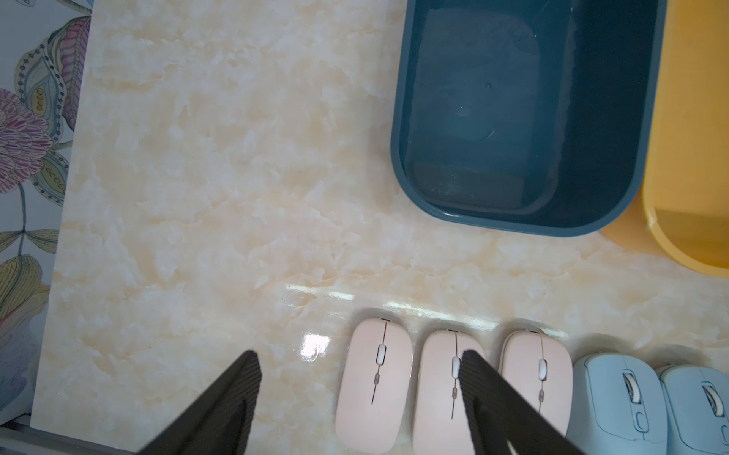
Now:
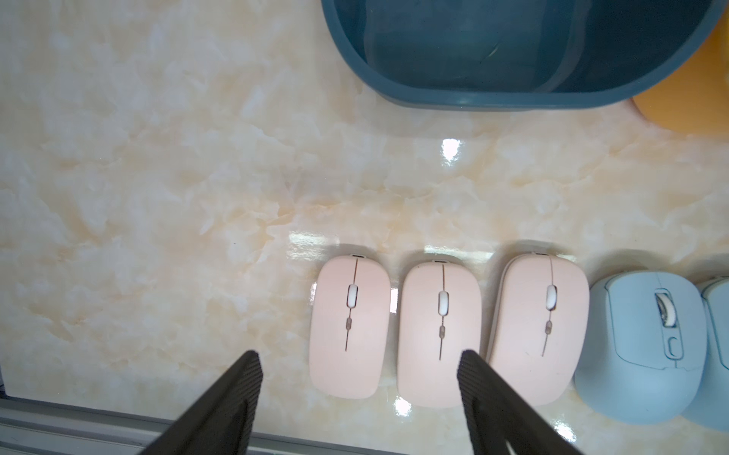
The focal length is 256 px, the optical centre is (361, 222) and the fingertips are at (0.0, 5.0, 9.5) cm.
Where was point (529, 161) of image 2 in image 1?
[522, 257]
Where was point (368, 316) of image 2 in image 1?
[392, 373]
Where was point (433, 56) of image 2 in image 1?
[451, 176]
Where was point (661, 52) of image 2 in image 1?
[604, 209]
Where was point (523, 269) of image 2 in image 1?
[519, 343]
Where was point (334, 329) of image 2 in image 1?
[363, 383]
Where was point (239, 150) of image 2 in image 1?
[298, 225]
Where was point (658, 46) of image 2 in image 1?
[602, 203]
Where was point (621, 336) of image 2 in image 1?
[599, 408]
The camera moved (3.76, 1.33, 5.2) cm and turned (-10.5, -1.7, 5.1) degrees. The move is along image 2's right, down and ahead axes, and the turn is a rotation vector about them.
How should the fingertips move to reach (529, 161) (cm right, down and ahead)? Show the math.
In image 1: (522, 257)
Lens distortion: small, but non-square pixels can throw off triangulation
Depth ≈ 17.6 cm
Right of the camera ≈ 11.6 cm
Down from the camera ≈ -3.9 cm
From the fingertips = (right, down, depth) - fingertips = (11.6, -3.9, 17.6) - (0.0, 5.0, 9.5) = (11.6, -8.9, 8.1) cm
Between the fingers? no
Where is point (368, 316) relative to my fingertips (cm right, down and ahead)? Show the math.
In image 1: (392, 373)
Lens distortion: small
Without the rotation = (392, 373) rotated by (10.5, 1.7, -5.1) degrees = (407, 313)
Shift in x = 407 - 368 = 39 px
Pixels from centre = 407 - 361 = 46 px
Depth = (focal length · move right - pixels from centre · move ahead) / shift = (256 · 3.76 - 46 · 5.2) / 39 = (962.56 - 239.2) / 39 = 723.36 / 39 = 18.5 cm
Right of the camera ≈ 0.5 cm
Down from the camera ≈ 6.4 cm
From the fingertips = (right, down, depth) - fingertips = (0.5, 6.4, 18.5) - (0.0, 5.0, 9.5) = (0.5, 1.4, 9.0) cm
Between the fingers? no
